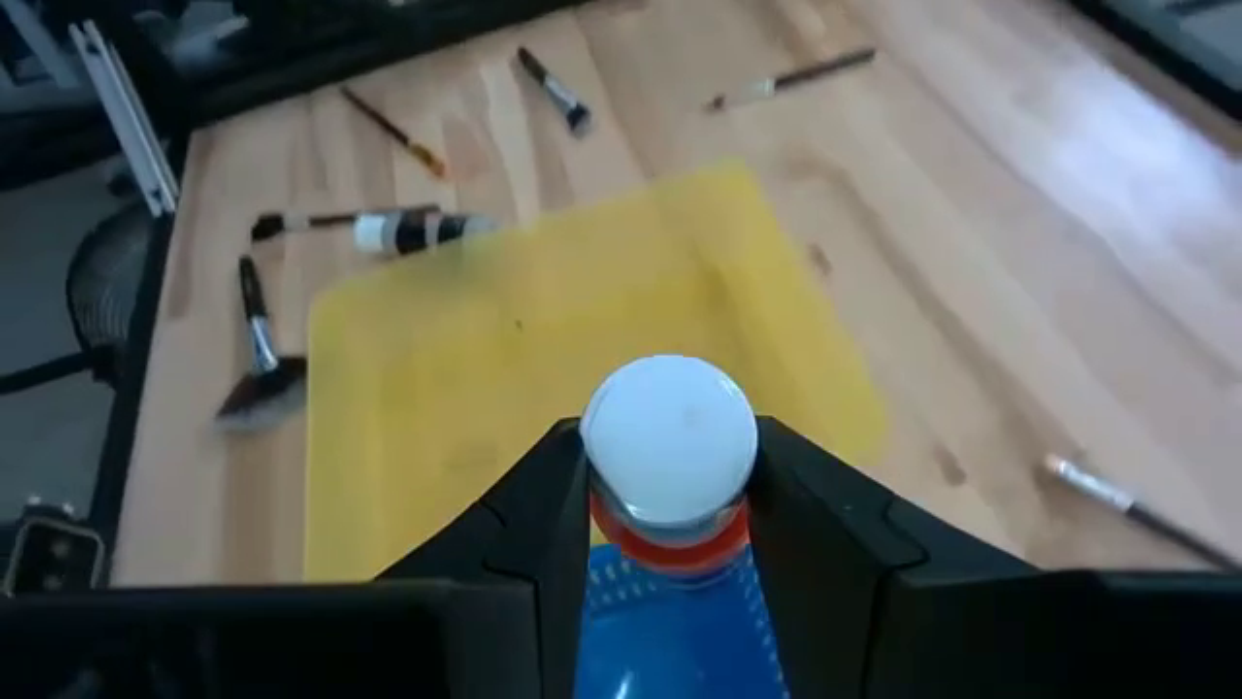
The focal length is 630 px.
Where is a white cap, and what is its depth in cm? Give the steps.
Pixel: (670, 430)
Opposite edges: (597, 477), (747, 402)
Size in pixels = √((747 − 597)² + (477 − 402)²) = 168 px
True size ≈ 2.6 cm
Depth = focal length × true size / size in pixels = 630 × 2.6 / 168 = 9.8 cm
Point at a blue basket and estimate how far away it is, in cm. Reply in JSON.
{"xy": [680, 641], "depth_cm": 28.5}
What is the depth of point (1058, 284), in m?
0.353
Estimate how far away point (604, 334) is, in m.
0.384
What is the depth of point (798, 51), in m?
0.505
